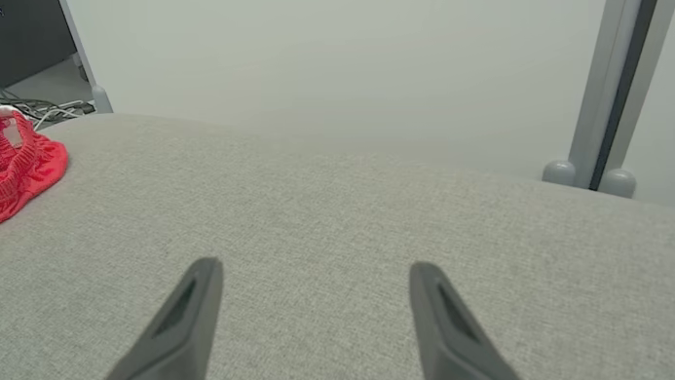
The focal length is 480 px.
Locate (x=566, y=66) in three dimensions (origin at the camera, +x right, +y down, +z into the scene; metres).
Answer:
(0.273, -0.146, 0.596)

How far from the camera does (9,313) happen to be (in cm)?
28.6

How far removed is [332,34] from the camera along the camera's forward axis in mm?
734

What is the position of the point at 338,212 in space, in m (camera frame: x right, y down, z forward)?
(0.001, 0.017, 0.357)

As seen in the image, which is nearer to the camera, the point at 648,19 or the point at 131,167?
the point at 131,167

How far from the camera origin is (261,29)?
79.4 centimetres

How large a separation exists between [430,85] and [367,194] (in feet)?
1.176

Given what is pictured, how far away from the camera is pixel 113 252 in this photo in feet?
1.082

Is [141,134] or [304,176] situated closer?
[304,176]

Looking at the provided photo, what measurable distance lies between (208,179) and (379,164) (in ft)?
0.507

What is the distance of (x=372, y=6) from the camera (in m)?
0.682

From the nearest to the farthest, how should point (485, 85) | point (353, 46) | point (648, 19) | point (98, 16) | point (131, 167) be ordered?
point (131, 167) → point (648, 19) → point (485, 85) → point (353, 46) → point (98, 16)

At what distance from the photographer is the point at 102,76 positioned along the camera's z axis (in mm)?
1073

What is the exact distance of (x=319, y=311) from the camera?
26.7 cm

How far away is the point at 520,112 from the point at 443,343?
0.617 metres

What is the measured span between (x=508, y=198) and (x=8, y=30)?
2274 mm

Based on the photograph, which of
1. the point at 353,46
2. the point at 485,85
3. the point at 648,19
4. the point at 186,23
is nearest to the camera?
the point at 648,19

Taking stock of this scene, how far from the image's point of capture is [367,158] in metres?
0.460

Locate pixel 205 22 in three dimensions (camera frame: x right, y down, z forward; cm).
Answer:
(-22.8, -28.5, 84.7)

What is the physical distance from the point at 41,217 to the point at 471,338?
1.321 feet

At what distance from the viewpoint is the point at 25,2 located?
6.603 feet

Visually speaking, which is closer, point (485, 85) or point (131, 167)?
point (131, 167)

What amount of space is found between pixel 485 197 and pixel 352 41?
419 mm
